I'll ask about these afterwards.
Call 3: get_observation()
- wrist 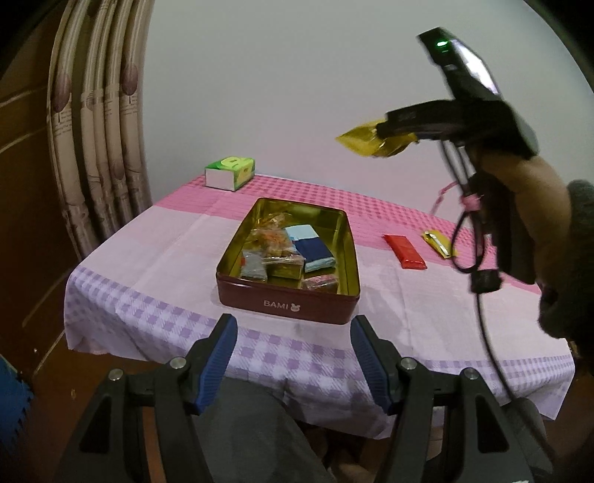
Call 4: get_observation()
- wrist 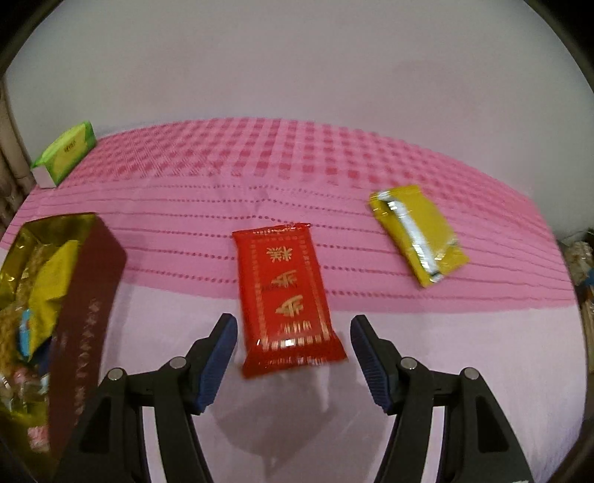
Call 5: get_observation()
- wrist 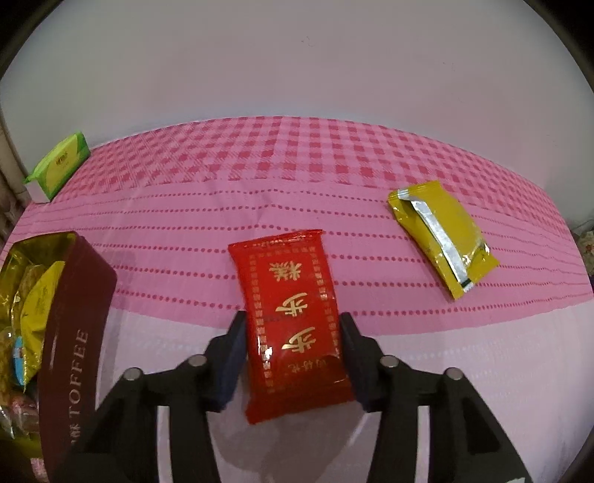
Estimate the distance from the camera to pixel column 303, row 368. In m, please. 0.098 m
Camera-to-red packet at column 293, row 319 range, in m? 0.112 m
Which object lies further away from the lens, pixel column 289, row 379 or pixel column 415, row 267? pixel column 415, row 267
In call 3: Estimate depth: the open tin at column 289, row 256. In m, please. 0.324 m
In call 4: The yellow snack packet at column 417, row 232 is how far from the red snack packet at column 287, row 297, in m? 0.128 m
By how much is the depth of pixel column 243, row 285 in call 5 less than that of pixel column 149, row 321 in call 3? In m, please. 0.112 m
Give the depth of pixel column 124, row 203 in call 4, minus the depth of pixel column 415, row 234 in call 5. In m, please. 0.043 m
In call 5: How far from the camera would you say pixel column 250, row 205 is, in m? 0.178 m
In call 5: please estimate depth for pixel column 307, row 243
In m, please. 0.139 m
